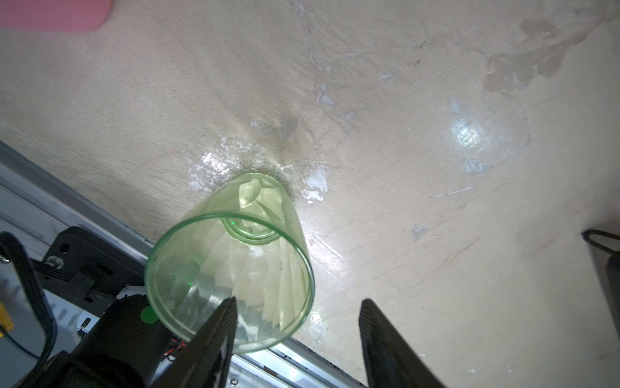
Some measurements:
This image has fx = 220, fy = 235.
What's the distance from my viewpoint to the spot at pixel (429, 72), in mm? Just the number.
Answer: 165
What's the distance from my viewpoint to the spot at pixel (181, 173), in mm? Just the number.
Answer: 183
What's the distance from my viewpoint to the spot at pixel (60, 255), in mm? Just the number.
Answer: 194
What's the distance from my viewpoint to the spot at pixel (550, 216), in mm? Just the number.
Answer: 210
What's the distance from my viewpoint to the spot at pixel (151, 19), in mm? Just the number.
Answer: 147
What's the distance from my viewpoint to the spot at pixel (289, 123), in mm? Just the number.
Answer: 173
